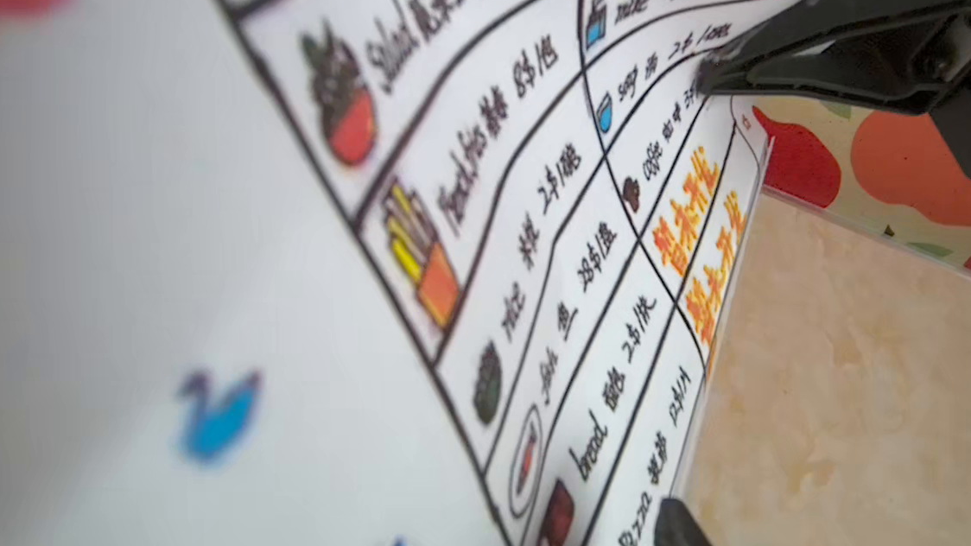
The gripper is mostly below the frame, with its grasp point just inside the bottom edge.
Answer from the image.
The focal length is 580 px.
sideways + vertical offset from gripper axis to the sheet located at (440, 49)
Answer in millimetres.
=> Go 13 millimetres left and 70 millimetres up.
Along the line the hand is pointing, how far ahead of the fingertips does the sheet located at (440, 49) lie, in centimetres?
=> 1.4 centimetres or so.
